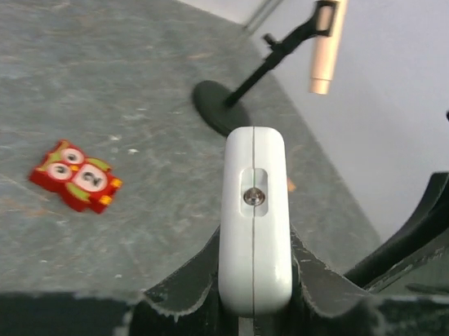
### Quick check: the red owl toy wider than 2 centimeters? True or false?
True.

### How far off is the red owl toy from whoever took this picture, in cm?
32.0

